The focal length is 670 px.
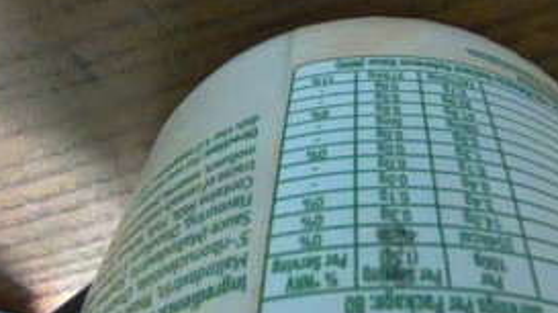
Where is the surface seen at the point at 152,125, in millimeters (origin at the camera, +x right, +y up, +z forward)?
(-18, 5, 100)

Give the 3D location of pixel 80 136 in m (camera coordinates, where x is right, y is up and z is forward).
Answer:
(-0.029, 0.003, 0.103)

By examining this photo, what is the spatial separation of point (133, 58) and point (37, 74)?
0.014 meters

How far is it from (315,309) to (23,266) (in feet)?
0.283

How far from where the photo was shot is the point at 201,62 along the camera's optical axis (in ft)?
0.303

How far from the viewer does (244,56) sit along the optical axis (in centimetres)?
8.8

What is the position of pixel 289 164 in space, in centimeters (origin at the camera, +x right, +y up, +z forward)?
(0.1, -0.1, 6.4)

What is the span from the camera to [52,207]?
114mm

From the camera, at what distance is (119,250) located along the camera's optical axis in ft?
0.241

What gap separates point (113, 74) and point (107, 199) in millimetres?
24

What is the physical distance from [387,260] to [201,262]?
0.016 meters

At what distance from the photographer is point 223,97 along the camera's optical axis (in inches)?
3.22

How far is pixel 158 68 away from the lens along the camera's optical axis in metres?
0.094

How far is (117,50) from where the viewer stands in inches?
3.64

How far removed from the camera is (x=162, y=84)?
95 mm

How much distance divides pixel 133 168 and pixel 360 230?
0.058m

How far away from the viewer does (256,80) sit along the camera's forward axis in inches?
3.16
